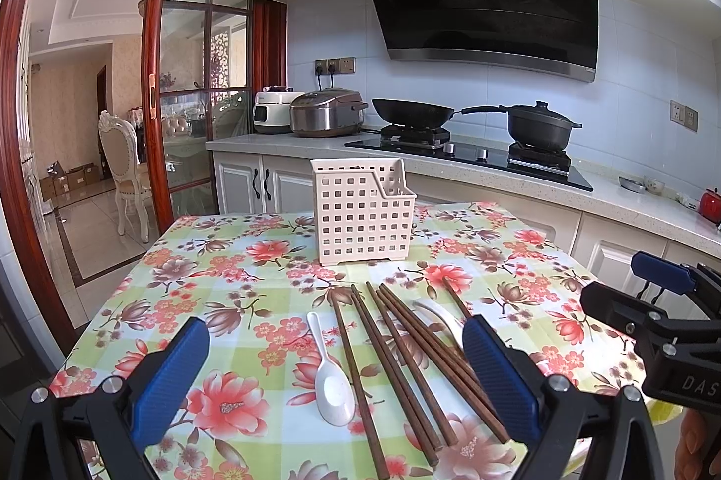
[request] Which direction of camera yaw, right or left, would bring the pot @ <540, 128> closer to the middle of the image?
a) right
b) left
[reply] a) right
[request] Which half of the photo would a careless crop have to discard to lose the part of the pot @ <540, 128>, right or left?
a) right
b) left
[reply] a) right
